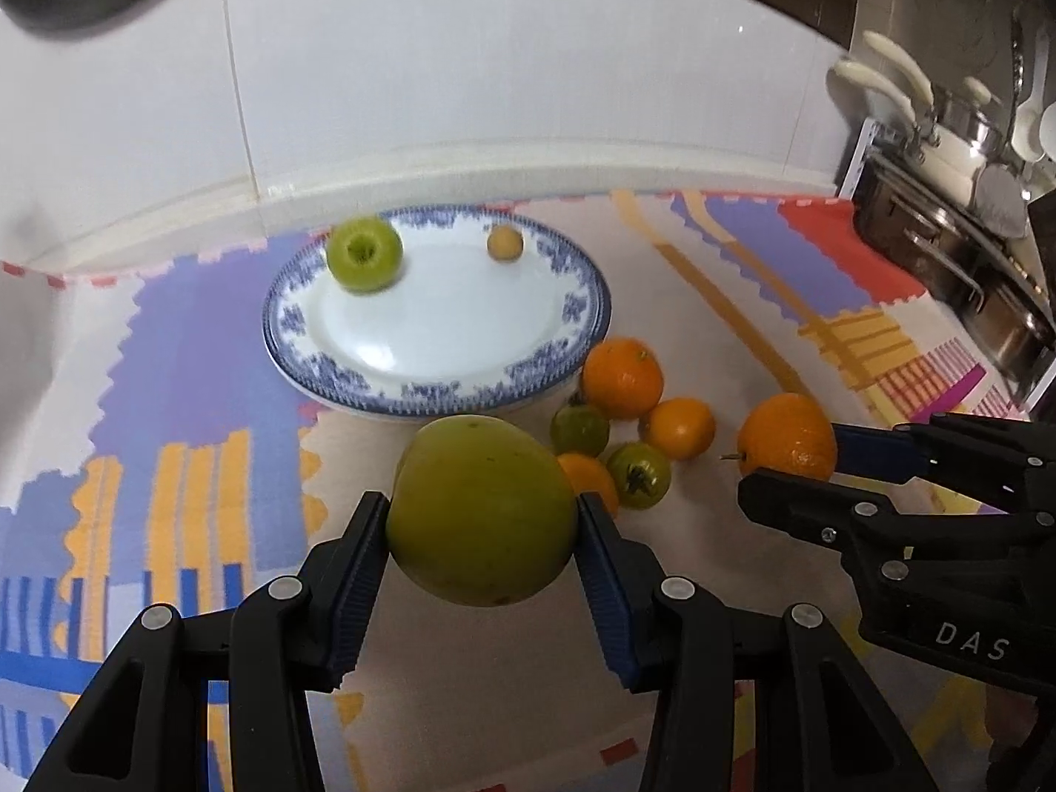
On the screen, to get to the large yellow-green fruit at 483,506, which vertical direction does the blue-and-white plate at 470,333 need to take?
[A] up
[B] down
B
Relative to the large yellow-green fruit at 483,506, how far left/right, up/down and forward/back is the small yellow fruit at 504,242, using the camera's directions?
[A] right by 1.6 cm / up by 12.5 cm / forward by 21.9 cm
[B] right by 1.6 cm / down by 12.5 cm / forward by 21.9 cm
A
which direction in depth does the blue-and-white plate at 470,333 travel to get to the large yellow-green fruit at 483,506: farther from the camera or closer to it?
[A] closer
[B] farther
A
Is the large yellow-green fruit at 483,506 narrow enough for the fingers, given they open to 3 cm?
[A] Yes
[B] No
B
